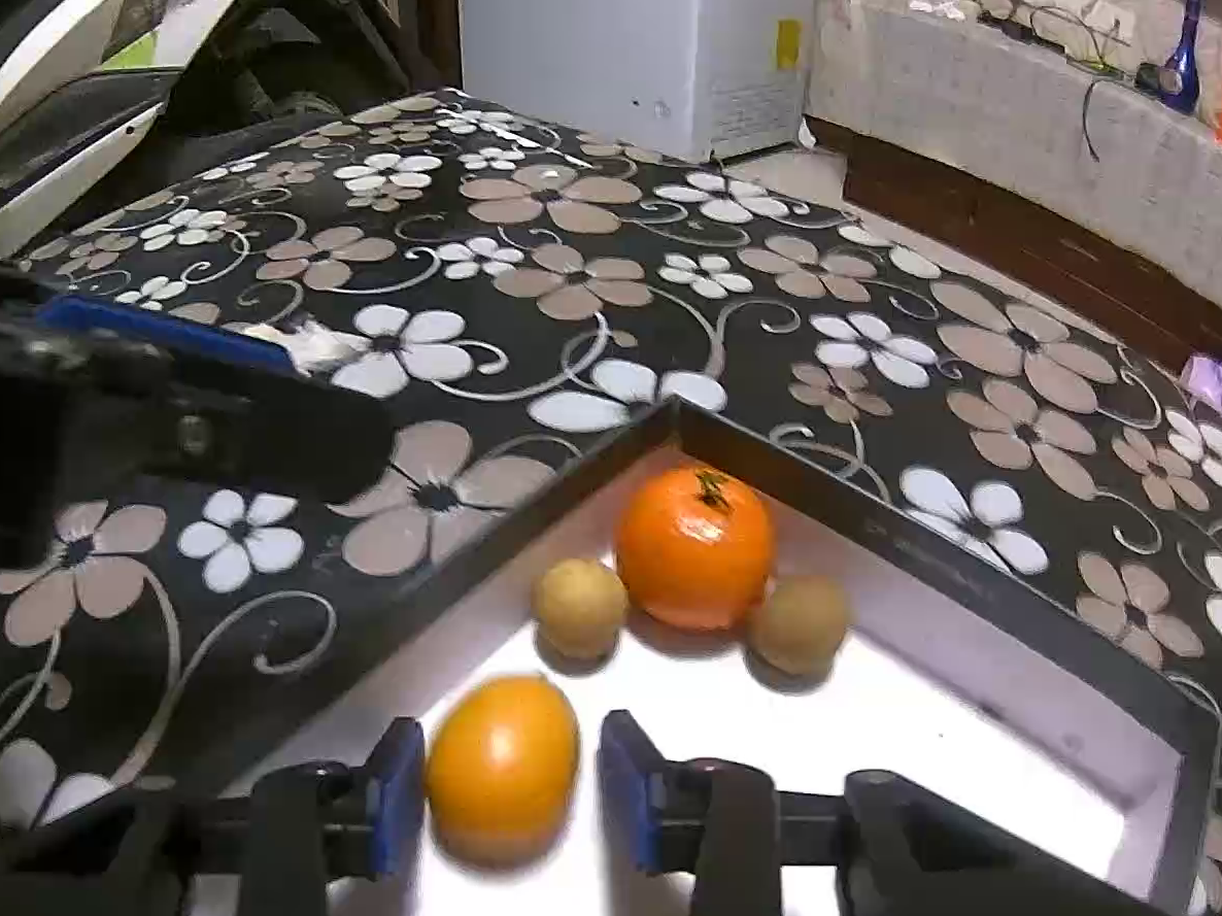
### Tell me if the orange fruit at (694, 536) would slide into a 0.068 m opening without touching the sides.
Yes

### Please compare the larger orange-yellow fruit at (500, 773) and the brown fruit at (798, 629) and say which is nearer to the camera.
larger orange-yellow fruit

